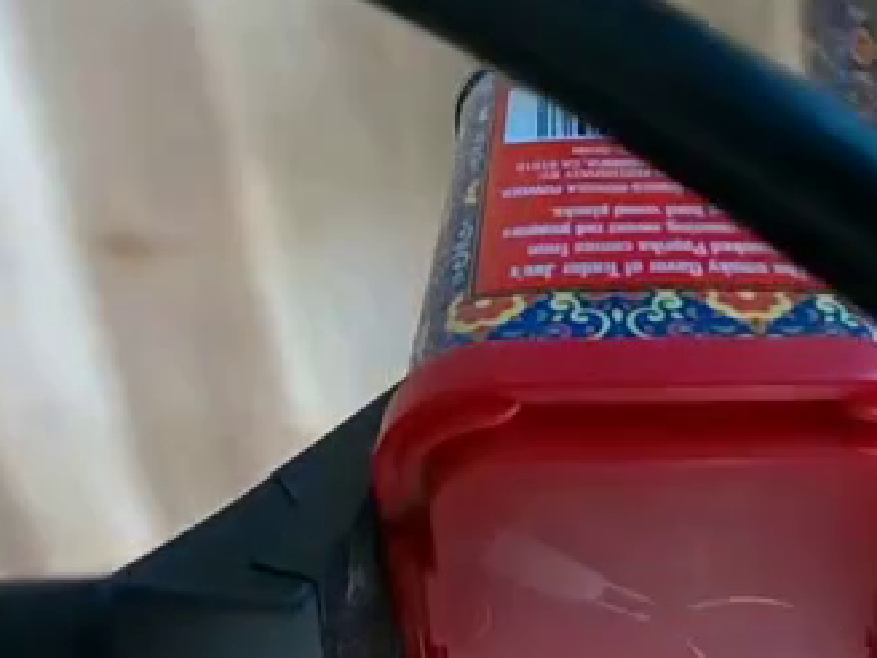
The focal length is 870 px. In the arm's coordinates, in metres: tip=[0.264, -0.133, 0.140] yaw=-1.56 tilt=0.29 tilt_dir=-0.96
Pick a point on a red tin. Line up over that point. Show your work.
Red tin: at (669, 450)
Spot straight below the gripper: (631, 402)
Gap right in the picture ≈ -0.011 m (measured parallel to the ground, though from here the point appears right of the landing spot)
Gap up in the picture ≈ 0.012 m (measured parallel to the ground, though from here the point appears below the landing spot)
Picture right, in the arm's axes = (cos(yaw), sin(yaw)) = (cos(-1.56), sin(-1.56)) = (0.011, -1.000)
Picture up, in the arm's axes = (-sin(yaw), cos(yaw)) = (1.000, 0.011)
Move = gap right · picture right + gap up · picture up = -0.011 · (0.011, -1.000) + 0.012 · (1.000, 0.011) = (0.012, 0.011) m
Target = tip + move = (0.264, -0.133) + (0.012, 0.011) = (0.276, -0.122) m
Length of the move = √(0.012² + 0.011²) = 0.016 m
Already lined up (within 0.02 m)? 0.016 < 0.02, so yes
